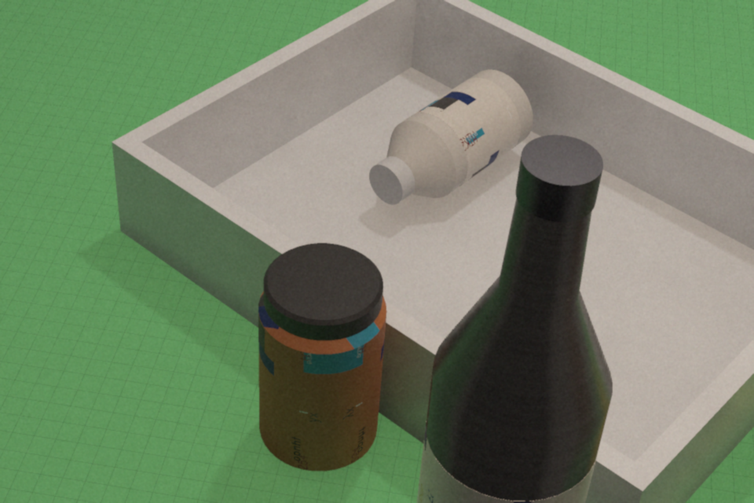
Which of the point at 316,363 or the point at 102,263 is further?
the point at 102,263

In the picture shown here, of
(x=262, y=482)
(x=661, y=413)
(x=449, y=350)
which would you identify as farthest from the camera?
(x=661, y=413)

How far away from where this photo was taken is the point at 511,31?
0.969 meters

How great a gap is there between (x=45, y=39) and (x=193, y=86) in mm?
135

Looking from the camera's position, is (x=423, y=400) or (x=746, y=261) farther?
(x=746, y=261)

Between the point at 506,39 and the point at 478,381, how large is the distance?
1.602ft

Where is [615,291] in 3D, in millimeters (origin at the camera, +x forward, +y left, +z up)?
(874, -156, -26)

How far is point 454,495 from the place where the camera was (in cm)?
57.1

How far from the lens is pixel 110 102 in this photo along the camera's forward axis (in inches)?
39.56

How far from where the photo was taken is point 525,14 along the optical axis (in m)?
1.130

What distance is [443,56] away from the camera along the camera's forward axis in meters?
1.025

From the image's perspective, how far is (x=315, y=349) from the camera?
0.683 metres

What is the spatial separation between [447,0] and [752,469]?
0.419 metres

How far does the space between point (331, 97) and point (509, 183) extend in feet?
0.489

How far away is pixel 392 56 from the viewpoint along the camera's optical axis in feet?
3.371

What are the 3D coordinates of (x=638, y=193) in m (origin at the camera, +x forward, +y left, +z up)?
(0.952, -0.186, 0.041)

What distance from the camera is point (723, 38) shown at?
1.117m

